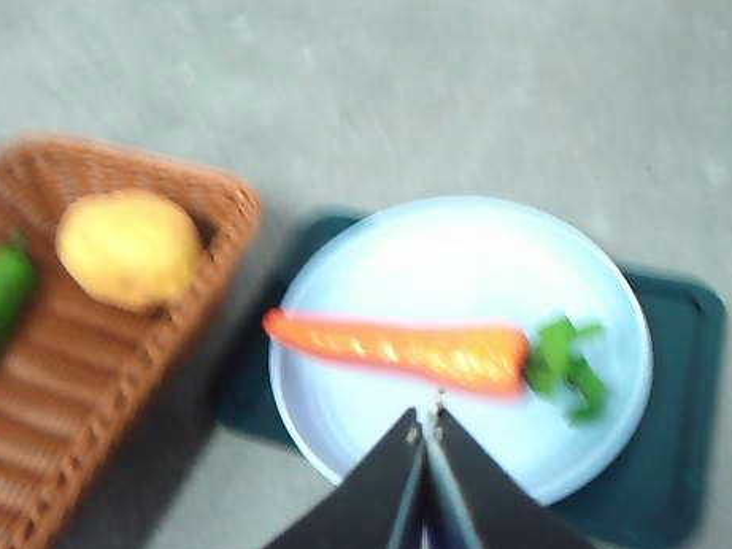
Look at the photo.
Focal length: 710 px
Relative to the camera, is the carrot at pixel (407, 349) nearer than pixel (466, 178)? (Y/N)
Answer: Y
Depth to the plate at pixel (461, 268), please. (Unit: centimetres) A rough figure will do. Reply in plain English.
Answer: Seen from the camera, the plate at pixel (461, 268) lies at a depth of 44 cm.
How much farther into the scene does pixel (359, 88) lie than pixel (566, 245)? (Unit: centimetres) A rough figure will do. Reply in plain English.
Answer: The depth gap between pixel (566, 245) and the farther pixel (359, 88) is 17 cm.
